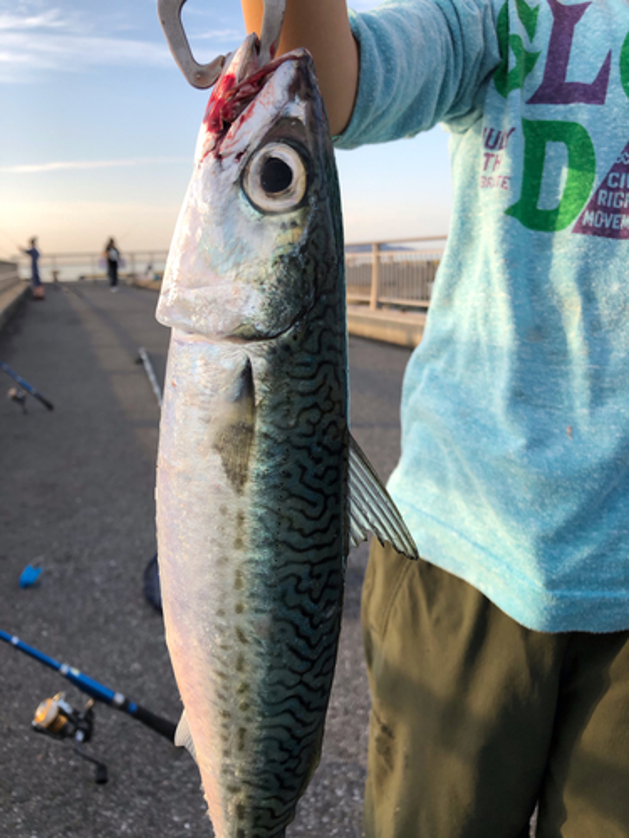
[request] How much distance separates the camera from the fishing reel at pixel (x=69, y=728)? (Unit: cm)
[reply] 98.1
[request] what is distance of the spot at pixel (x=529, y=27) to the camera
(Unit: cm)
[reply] 60.2
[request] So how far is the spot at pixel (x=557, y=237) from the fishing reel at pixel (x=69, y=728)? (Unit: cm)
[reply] 74.0
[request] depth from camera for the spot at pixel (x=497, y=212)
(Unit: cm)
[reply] 60.4
